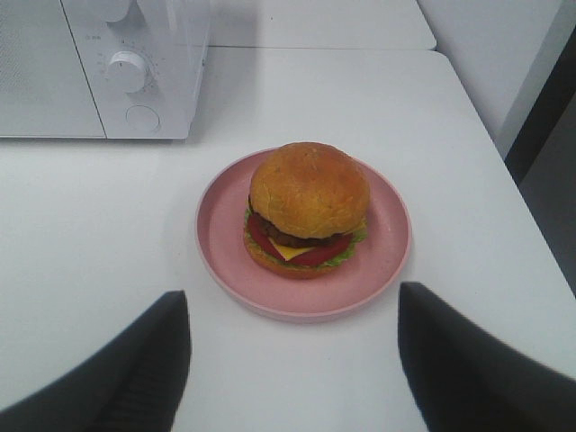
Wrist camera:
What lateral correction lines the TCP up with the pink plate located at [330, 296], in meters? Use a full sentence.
The left/right gap between the gripper fingers and the pink plate located at [330, 296] measures 0.038 m to the right.
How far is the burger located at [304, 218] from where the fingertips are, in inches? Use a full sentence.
The gap from the gripper tips to the burger located at [304, 218] is around 9.5 in.
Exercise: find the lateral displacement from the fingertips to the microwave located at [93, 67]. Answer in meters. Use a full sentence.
To be in line with the microwave located at [93, 67], the fingertips should slide 0.191 m to the left.
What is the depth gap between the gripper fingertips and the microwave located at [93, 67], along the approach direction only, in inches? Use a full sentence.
The remaining forward travel before the fingers are even with the microwave located at [93, 67] is 14.9 in.
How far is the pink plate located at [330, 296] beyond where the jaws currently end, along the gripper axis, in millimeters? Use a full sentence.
Measured along the approach axis, the fingertips are short of the pink plate located at [330, 296] by 246 mm.
